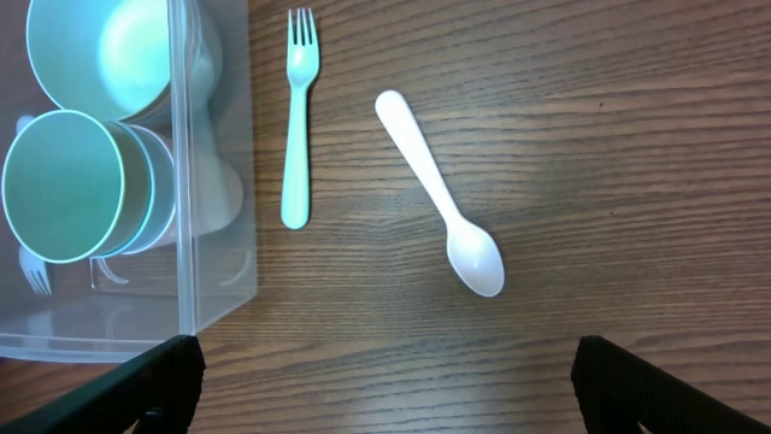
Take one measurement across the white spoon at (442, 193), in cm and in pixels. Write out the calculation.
Real size ≈ 15.8 cm
Opposite edges: (391, 91), (493, 295)
Apparent size = sqrt((493 - 391)^2 + (295 - 91)^2) = 228 px
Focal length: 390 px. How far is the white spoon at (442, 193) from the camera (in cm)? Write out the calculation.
Distance = focal length * real size / apparent size = 390 * 15.8 / 228 = 27.0 cm
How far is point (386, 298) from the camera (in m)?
0.290
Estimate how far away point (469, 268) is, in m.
0.268
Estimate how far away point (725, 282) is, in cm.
24.7
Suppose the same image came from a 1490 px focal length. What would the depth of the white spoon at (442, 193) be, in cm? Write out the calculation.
Distance = focal length * real size / apparent size = 1490 * 15.8 / 228 = 103.3 cm
